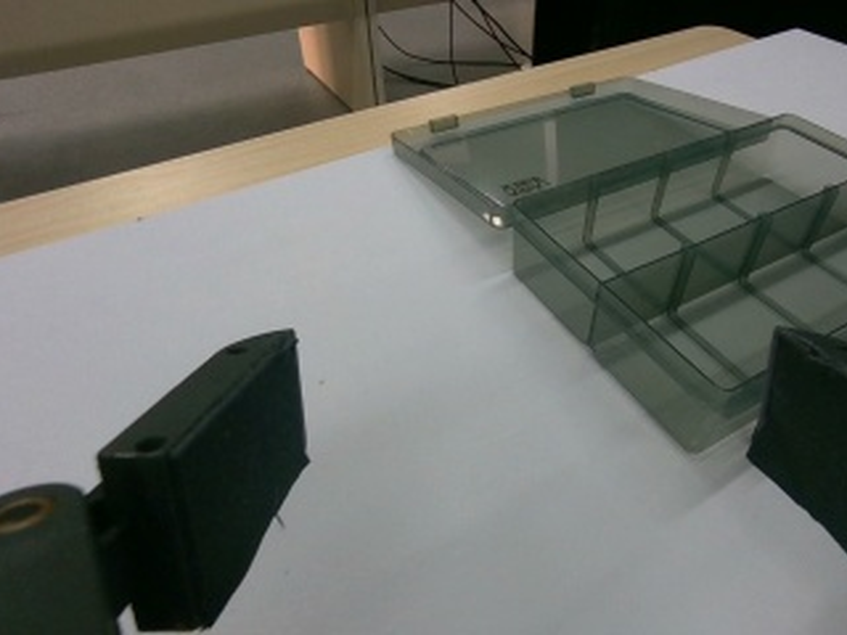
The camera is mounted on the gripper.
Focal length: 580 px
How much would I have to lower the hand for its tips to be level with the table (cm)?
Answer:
10.5 centimetres.
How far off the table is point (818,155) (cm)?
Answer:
2.9 centimetres.
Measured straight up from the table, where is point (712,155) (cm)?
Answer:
2.9 centimetres.
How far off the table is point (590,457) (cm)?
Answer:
0.0 centimetres.
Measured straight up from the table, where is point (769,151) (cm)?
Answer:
2.0 centimetres.
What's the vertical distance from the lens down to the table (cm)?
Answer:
19.1 centimetres.
